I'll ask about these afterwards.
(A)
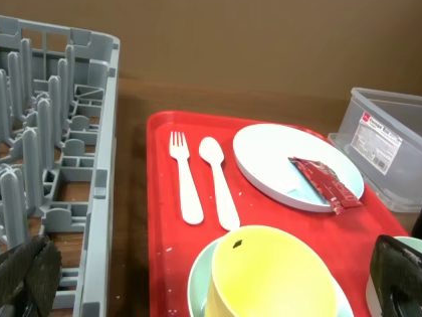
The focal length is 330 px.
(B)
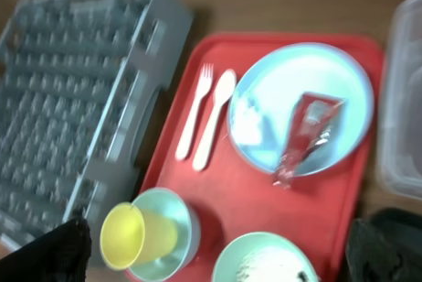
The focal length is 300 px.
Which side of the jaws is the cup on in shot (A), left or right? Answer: right
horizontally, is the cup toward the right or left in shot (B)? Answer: left
